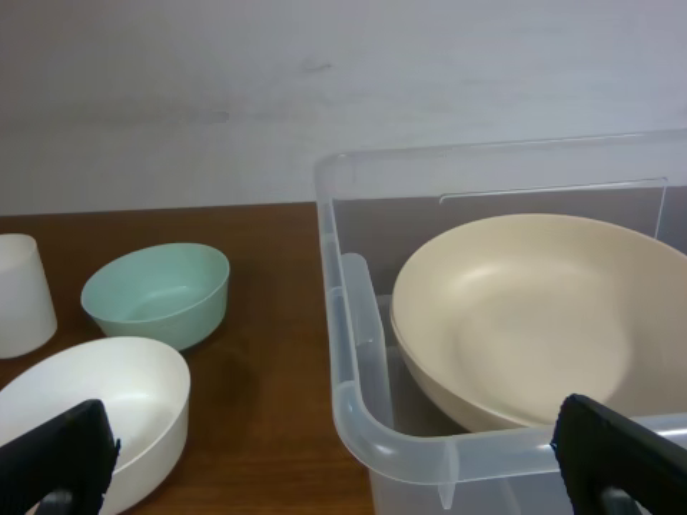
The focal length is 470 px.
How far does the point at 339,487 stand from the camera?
0.870ft

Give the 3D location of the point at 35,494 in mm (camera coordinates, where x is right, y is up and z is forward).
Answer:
(-48, -37, 71)

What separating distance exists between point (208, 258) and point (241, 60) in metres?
0.268

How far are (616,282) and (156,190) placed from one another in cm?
54.8

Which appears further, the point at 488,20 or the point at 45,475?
the point at 488,20

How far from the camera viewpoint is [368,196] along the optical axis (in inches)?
14.65

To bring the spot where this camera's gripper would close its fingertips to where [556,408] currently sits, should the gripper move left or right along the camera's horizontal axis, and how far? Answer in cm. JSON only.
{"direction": "right", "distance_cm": 13.2}

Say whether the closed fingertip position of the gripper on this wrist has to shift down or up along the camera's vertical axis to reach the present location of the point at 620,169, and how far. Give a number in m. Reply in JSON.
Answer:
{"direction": "up", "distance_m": 0.105}

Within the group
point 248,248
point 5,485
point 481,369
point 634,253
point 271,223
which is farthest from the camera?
point 271,223

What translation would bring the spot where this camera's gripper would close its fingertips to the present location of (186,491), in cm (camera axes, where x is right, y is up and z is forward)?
(-9.0, -10.2, 17.2)

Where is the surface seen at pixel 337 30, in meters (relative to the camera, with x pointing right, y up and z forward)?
(-0.008, 0.261, 0.533)

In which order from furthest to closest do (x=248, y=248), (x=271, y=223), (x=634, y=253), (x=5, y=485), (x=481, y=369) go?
(x=271, y=223) > (x=248, y=248) > (x=634, y=253) > (x=481, y=369) > (x=5, y=485)

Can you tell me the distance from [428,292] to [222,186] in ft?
1.255

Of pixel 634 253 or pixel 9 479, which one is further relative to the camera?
pixel 634 253

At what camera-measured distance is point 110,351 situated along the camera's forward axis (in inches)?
12.28

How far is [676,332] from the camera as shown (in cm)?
29.3

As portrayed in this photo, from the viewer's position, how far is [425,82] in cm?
56.0

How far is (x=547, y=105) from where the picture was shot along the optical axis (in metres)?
0.571

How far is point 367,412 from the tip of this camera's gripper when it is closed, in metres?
0.054

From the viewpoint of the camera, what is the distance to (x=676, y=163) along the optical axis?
37.4 centimetres

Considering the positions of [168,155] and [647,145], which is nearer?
[647,145]

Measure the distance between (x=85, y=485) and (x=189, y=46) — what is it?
22.00 inches

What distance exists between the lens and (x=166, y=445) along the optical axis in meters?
0.255

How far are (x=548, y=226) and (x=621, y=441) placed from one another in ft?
1.045

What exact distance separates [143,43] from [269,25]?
0.497ft

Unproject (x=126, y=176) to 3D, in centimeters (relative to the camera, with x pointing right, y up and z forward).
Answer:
(-29.1, 10.8, 61.9)

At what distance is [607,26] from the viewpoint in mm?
528
